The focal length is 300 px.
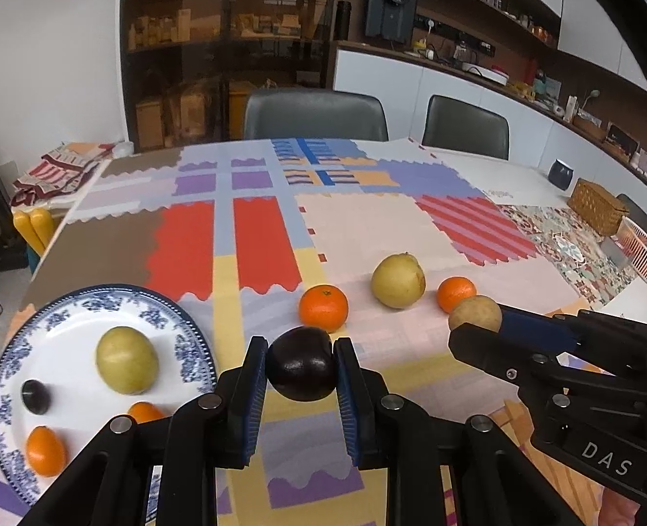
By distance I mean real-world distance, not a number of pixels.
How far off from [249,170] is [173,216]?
0.555ft

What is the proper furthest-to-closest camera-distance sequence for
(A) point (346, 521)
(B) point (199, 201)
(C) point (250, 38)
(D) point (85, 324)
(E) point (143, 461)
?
(C) point (250, 38)
(B) point (199, 201)
(D) point (85, 324)
(A) point (346, 521)
(E) point (143, 461)

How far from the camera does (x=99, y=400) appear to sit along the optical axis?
0.16 metres

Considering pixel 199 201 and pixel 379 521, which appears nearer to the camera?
pixel 379 521

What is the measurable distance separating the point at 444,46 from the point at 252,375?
76.12 inches

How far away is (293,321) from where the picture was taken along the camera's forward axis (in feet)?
0.83

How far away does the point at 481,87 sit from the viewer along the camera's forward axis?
1.14 m

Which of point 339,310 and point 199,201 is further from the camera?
point 199,201

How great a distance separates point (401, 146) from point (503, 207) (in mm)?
292

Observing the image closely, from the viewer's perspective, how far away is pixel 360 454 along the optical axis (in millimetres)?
67

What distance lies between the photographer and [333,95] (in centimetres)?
66.2

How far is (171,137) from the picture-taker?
3.687ft

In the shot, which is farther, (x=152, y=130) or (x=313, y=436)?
(x=152, y=130)

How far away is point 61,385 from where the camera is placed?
0.15 metres

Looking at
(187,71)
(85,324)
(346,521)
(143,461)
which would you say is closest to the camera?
(143,461)

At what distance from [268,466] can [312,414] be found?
0.05 meters

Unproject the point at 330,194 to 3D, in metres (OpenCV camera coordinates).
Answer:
(0.011, -0.101, 0.434)

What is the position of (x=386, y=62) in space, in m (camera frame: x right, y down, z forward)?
(0.266, -0.797, 0.985)

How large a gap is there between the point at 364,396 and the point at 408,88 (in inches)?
51.97

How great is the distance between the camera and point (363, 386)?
0.09m

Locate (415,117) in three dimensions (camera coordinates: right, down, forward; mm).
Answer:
(423, -649, 1187)

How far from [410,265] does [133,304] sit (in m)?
0.25

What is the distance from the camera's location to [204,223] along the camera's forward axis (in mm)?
345
